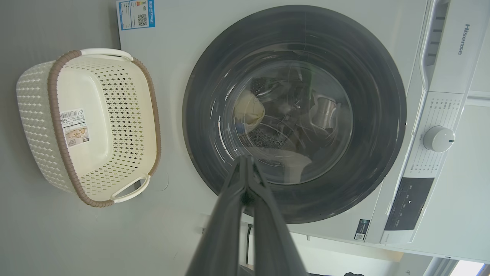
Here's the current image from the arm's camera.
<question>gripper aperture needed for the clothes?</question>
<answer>Roughly 3.6 in</answer>
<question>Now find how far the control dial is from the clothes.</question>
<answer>Roughly 16.2 in</answer>
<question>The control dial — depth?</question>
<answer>Roughly 14.0 in</answer>
